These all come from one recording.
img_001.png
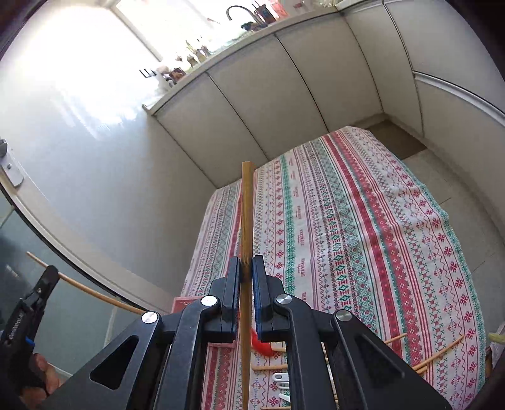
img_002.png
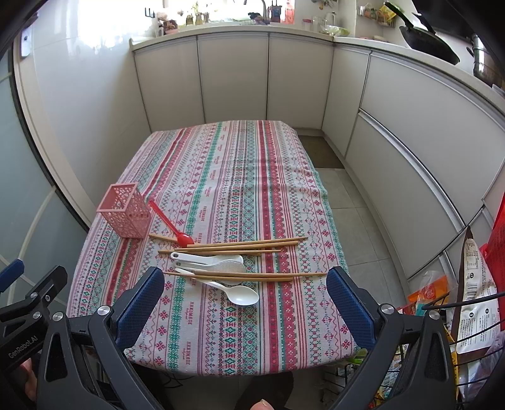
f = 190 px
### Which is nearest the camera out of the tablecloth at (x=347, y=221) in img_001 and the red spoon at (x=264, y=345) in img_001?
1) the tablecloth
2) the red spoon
2

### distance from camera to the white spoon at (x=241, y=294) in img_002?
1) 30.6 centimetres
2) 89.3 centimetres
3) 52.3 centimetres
1

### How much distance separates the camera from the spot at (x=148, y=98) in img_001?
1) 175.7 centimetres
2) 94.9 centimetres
2

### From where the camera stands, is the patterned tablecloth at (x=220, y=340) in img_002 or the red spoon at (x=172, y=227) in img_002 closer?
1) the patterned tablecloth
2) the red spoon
1

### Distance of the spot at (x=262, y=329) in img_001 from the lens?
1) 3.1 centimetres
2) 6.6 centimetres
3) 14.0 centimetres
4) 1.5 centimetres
2

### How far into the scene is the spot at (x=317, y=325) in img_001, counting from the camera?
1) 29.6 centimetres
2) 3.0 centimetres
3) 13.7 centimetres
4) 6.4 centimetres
4

